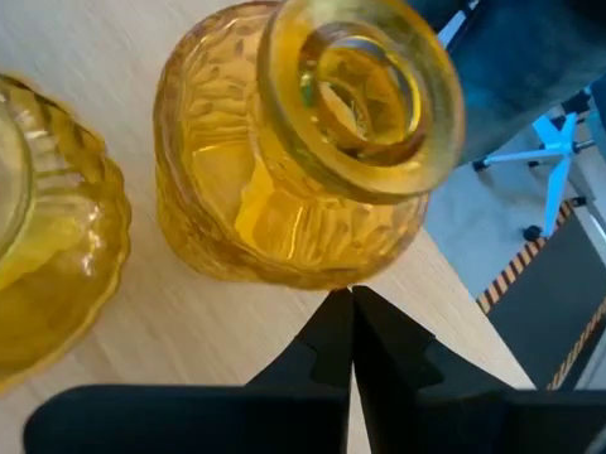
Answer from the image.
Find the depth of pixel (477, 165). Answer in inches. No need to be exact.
62
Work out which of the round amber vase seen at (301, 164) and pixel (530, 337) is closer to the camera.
round amber vase seen at (301, 164)
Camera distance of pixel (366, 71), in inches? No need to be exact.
3
